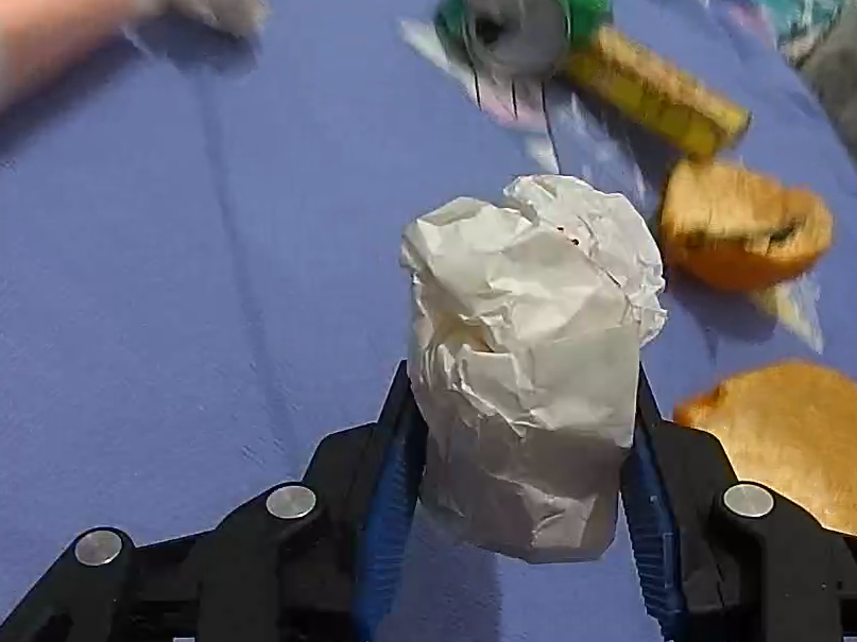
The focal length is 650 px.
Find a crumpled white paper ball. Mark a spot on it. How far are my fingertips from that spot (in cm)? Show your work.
Where the fingertips would meet: pixel (519, 396), depth ≈ 13.1 cm
Crumpled white paper ball: pixel (537, 349), depth ≈ 9.1 cm
Ahead = object depth - fingertip depth = 9.1 - 13.1 = -4.0 cm
Right of the fingertips ≈ 0.3 cm
Down from the fingertips ≈ -1.7 cm
Total distance = √(ahead² + right² + down²) = √((-4.0)² + 0.3² + (-1.7)²) = 4.4 cm
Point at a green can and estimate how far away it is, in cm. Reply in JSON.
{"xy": [526, 4], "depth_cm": 31.4}
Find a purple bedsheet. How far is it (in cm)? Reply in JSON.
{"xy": [60, 309], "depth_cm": 14.3}
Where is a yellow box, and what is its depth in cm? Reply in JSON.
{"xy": [661, 90], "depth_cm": 33.9}
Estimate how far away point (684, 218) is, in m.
0.294
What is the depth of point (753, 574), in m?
0.061
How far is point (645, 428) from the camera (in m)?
0.090
